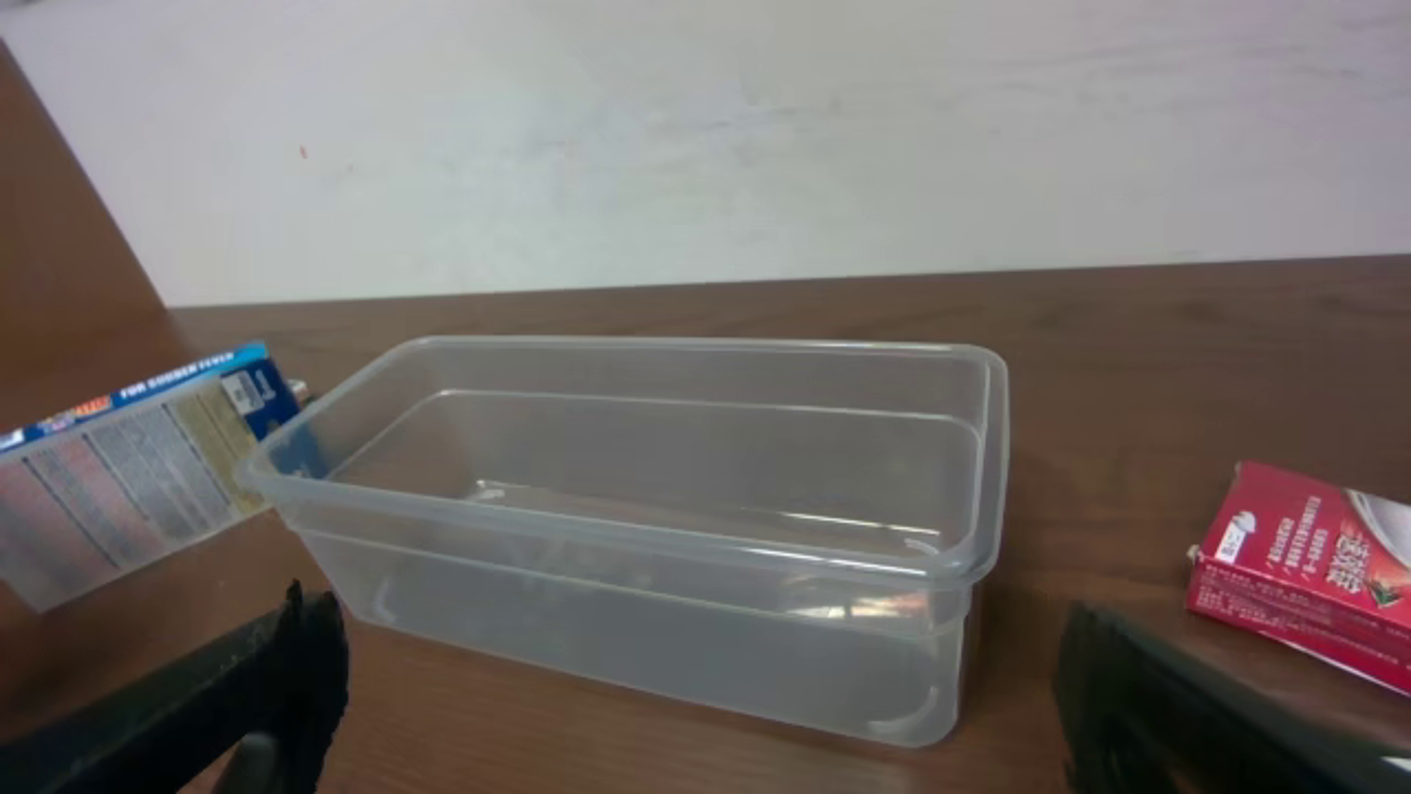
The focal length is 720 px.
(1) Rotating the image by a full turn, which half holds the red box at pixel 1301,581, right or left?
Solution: right
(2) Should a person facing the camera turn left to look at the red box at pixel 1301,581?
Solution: yes
